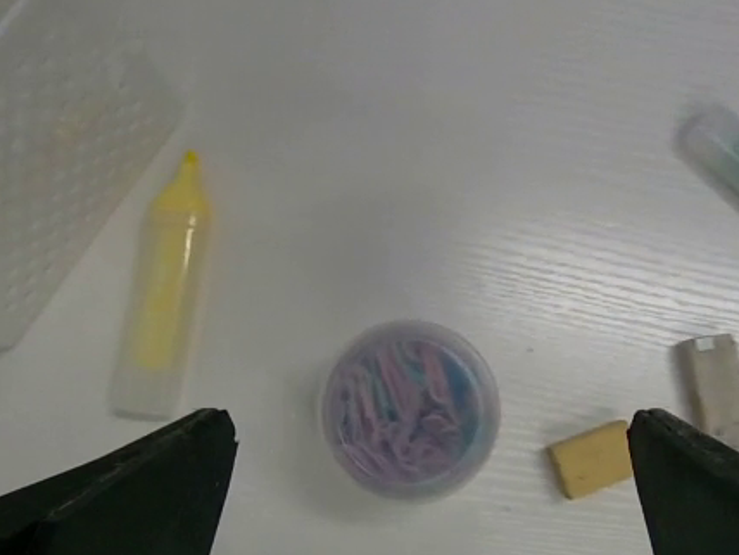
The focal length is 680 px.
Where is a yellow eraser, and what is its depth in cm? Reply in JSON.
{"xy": [591, 460], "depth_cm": 26.3}
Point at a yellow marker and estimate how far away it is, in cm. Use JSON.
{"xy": [180, 216], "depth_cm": 25.8}
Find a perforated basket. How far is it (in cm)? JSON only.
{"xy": [33, 106], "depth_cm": 19.3}
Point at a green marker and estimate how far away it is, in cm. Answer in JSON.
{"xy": [717, 139], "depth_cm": 28.4}
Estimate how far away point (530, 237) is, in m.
0.280
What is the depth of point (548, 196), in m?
0.283
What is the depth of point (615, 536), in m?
0.270
